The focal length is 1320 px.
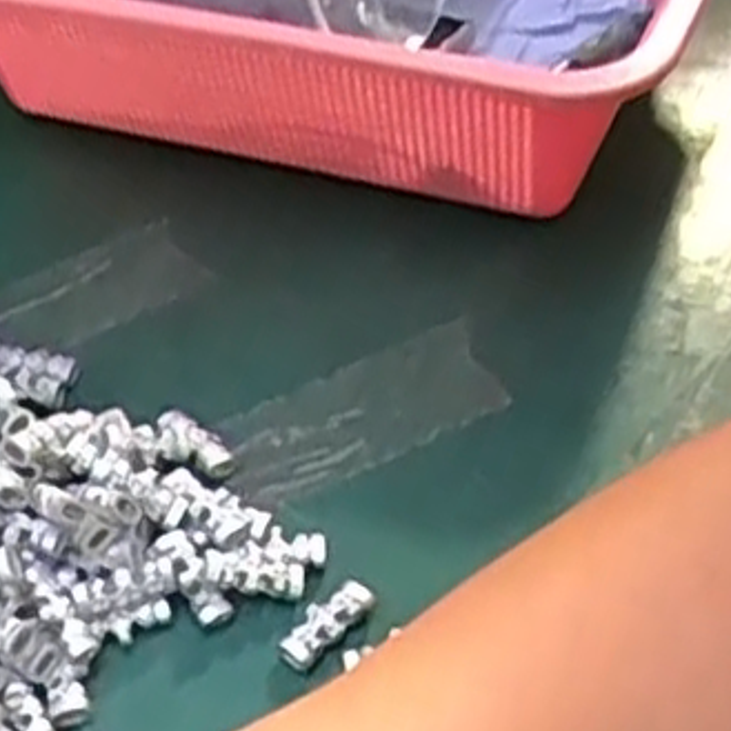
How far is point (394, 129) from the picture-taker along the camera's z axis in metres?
0.472

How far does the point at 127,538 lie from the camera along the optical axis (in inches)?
14.96

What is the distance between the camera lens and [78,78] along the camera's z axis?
1.708ft

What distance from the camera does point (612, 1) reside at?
1.813ft

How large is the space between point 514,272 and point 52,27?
0.195 metres

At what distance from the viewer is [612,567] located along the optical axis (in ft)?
1.012

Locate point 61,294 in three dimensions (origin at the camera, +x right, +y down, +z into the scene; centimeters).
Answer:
(-11.4, -2.7, 48.7)

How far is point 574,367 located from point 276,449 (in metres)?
0.105

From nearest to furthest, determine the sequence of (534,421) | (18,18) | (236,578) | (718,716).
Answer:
(718,716) < (236,578) < (534,421) < (18,18)

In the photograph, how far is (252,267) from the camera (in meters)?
0.491

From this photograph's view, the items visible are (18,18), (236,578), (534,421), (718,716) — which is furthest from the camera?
(18,18)

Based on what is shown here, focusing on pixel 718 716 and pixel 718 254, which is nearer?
pixel 718 716

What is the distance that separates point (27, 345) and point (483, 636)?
235 millimetres

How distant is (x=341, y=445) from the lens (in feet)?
1.408

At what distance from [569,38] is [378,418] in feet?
0.687

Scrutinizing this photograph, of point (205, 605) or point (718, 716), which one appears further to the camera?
point (205, 605)

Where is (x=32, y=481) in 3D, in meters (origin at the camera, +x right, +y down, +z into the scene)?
(-0.099, 0.034, 0.384)

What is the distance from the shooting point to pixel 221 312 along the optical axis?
478mm

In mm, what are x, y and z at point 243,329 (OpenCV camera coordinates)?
(-44, -13, 471)

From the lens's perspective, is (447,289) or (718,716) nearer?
(718,716)

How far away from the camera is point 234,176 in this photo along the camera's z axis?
53.6 centimetres

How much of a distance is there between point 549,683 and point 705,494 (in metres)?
0.062

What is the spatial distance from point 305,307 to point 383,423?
6.0 cm
